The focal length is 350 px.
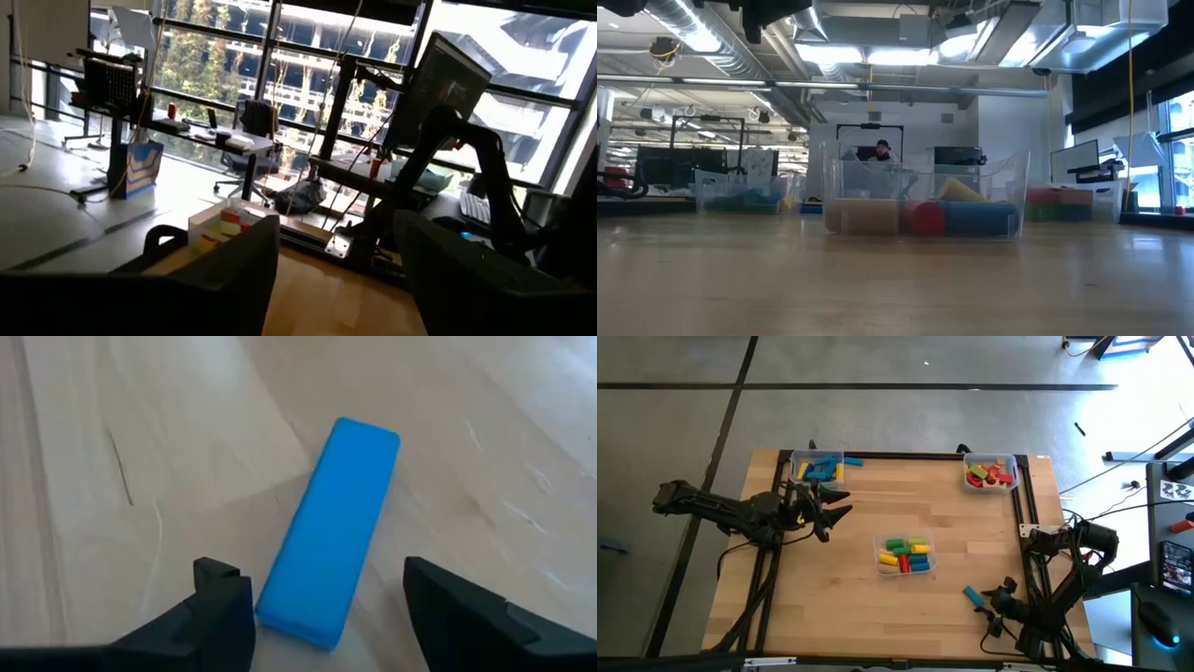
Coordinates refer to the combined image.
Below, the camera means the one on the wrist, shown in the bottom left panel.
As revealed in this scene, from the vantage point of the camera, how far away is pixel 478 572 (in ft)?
0.380

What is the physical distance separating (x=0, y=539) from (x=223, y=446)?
89 mm

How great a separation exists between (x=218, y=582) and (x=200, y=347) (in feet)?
0.452

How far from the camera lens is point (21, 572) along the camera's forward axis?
12.6 cm

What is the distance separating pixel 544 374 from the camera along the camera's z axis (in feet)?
0.512

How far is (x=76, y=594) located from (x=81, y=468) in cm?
5.4

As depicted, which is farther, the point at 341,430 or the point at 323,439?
the point at 323,439

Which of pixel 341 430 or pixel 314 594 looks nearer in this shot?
pixel 314 594

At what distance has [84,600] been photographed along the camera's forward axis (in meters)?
0.120

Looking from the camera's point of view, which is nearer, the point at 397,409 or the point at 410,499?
the point at 410,499

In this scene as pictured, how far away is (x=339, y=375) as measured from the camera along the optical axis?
0.163 metres

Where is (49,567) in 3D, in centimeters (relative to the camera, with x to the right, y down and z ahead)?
(-8.8, 2.3, 12.6)

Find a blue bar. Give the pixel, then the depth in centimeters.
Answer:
(329, 529), 10.7 centimeters

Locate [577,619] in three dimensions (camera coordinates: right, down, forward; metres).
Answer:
(0.087, 0.036, 0.107)

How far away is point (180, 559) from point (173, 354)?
108mm

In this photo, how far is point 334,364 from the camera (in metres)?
0.167

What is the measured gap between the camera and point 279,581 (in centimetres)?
9.9

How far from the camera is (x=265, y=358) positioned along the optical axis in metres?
0.171
